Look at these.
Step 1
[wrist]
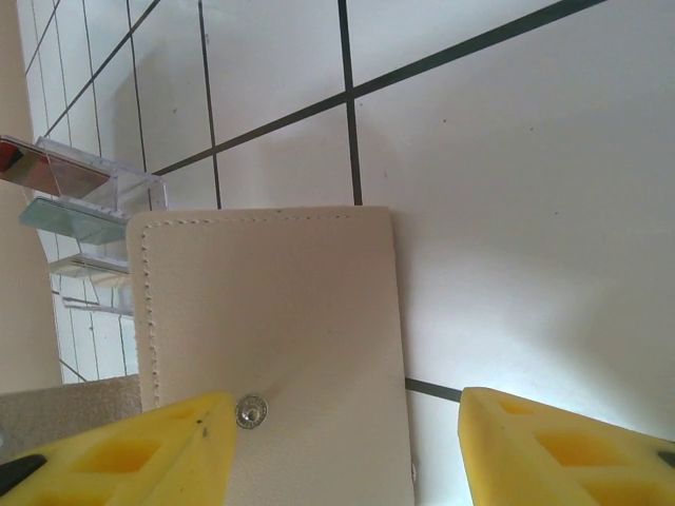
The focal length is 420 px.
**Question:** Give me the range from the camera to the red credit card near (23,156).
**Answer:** 23.4cm

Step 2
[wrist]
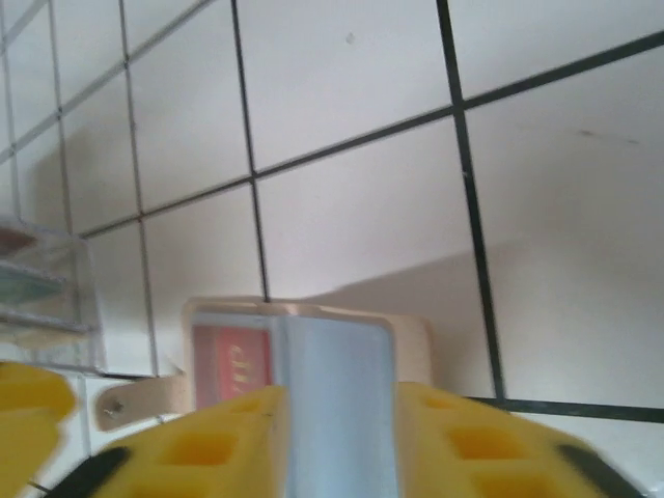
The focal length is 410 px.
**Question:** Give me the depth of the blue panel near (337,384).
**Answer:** 16.2cm

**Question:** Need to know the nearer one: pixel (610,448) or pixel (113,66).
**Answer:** pixel (610,448)

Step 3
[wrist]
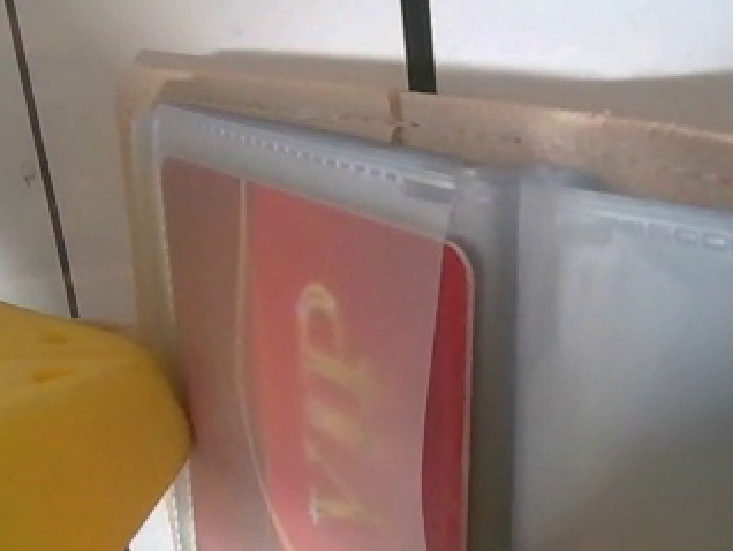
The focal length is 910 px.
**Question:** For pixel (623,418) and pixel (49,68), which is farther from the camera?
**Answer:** pixel (49,68)

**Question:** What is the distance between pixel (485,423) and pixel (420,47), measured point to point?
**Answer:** 3.7cm

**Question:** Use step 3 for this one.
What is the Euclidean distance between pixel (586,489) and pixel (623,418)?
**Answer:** 0.7cm

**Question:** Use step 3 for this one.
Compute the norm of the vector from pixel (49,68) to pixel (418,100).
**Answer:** 8.8cm

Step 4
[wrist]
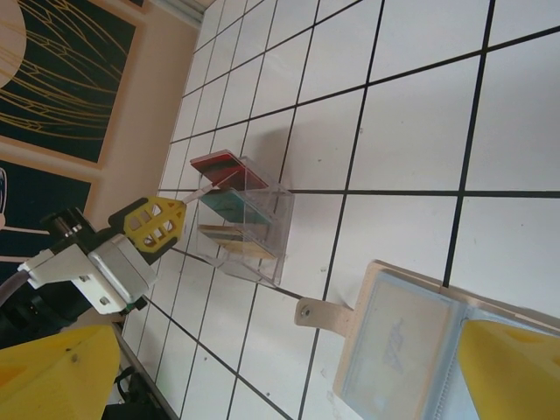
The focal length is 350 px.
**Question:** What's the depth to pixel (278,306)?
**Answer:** 33.5cm

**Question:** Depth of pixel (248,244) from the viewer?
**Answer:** 33.7cm

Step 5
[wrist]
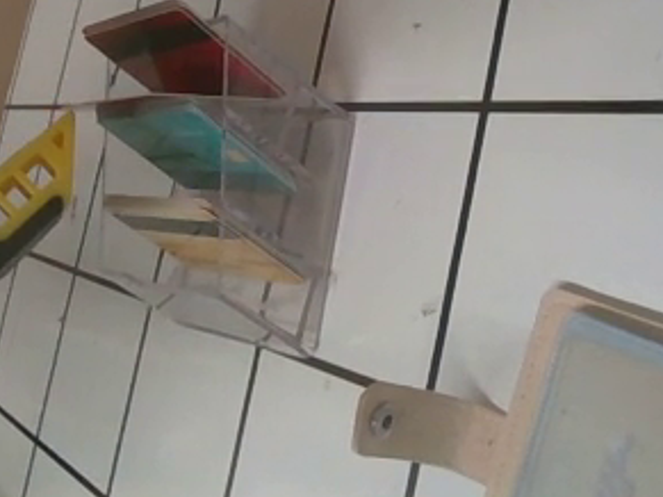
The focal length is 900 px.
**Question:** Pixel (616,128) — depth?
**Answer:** 25.8cm

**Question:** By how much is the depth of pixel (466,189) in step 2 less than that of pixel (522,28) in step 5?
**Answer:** 15.4cm

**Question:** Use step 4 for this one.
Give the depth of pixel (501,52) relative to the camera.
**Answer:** 22.2cm

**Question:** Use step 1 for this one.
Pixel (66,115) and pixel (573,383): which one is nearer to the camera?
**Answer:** pixel (573,383)

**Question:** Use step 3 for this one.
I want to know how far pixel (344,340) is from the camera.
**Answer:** 9.4cm

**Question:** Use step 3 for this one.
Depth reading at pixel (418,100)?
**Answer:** 9.1cm

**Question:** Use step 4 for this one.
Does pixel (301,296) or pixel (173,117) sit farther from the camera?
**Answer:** pixel (173,117)

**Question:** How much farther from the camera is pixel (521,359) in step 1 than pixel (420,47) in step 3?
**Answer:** 2.0cm

